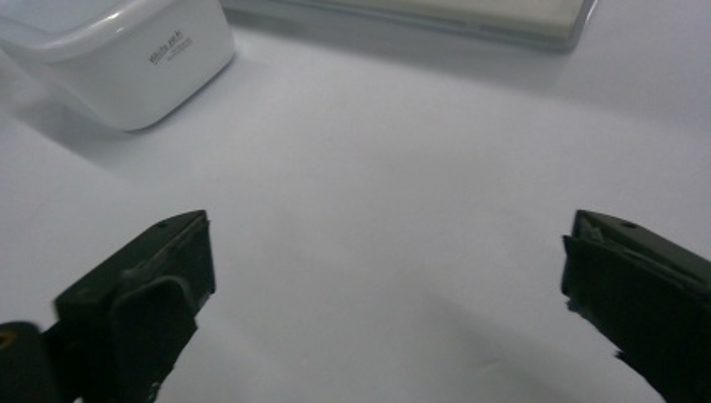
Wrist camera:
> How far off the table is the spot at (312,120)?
0.0 cm
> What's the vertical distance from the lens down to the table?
13.8 cm
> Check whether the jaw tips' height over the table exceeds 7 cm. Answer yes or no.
No
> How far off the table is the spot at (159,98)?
1.6 cm
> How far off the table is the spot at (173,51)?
3.3 cm
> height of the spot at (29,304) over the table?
0.0 cm
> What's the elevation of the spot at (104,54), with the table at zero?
5.2 cm
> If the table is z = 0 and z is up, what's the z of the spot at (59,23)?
6.5 cm
